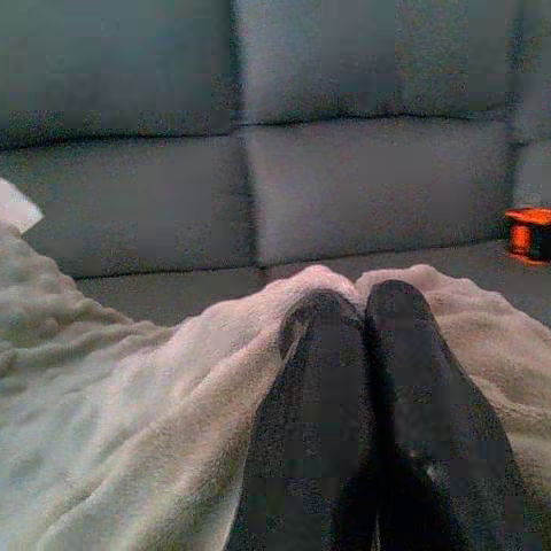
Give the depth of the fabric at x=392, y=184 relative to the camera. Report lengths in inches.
36.9 in

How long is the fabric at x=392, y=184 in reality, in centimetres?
53.8 cm

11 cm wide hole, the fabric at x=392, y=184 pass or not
No

